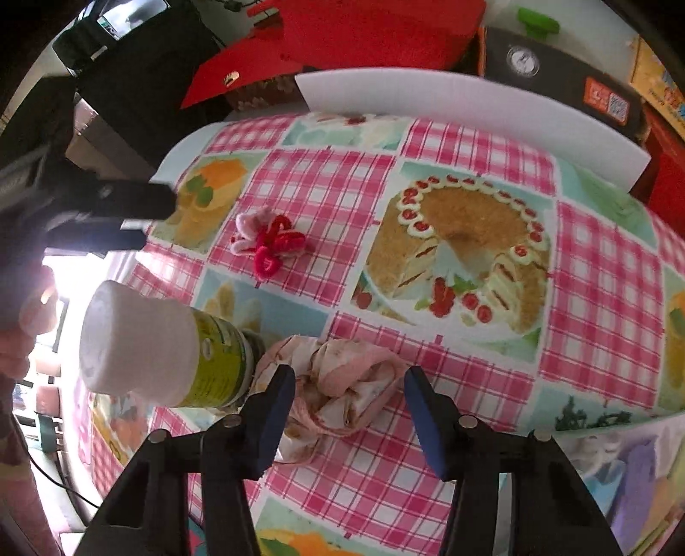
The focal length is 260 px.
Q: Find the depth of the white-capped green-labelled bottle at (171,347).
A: Its depth is about 9.6 cm.
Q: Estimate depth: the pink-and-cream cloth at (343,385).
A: It's about 12.1 cm away.
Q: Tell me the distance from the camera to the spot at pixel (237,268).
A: Its depth is about 18.5 cm.
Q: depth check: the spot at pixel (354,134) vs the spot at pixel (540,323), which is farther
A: My answer is the spot at pixel (354,134).
